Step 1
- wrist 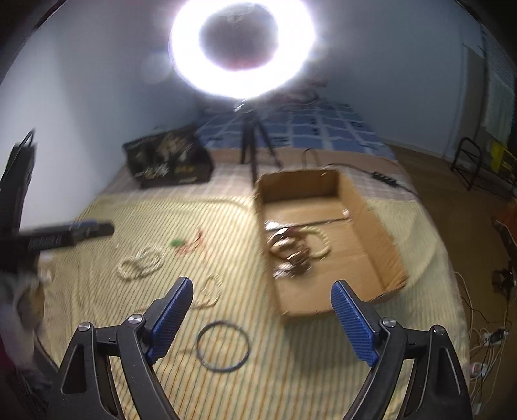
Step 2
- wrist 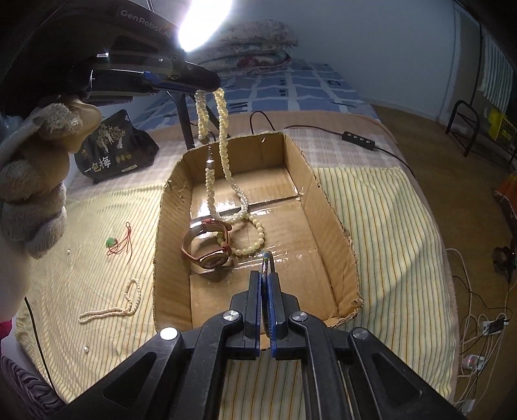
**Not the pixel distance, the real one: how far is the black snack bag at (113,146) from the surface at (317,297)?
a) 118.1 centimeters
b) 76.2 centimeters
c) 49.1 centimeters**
c)

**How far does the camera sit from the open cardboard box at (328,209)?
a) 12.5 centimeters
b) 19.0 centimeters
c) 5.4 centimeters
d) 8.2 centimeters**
b)

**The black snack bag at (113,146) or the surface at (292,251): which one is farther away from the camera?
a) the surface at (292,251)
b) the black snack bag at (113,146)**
b)

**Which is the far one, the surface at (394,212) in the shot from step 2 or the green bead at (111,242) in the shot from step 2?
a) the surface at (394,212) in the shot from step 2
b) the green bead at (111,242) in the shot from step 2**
b)

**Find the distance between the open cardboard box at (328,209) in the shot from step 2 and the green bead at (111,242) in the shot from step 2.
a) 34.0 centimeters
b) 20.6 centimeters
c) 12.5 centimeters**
a)

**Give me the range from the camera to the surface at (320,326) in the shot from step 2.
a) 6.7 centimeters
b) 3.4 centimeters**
a)

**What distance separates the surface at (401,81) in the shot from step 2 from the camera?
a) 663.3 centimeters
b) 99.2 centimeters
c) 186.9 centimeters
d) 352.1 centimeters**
b)

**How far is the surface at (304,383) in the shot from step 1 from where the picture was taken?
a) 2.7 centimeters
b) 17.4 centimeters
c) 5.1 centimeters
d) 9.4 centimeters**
b)

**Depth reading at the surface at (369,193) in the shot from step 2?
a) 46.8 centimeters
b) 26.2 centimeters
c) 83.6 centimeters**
b)

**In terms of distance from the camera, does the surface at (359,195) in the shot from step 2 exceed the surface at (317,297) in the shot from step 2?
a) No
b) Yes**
b)

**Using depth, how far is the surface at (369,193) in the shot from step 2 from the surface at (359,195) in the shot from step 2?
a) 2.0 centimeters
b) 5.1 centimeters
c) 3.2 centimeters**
a)

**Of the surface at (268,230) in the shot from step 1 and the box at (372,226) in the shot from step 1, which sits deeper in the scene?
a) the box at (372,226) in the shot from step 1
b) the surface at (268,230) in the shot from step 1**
b)

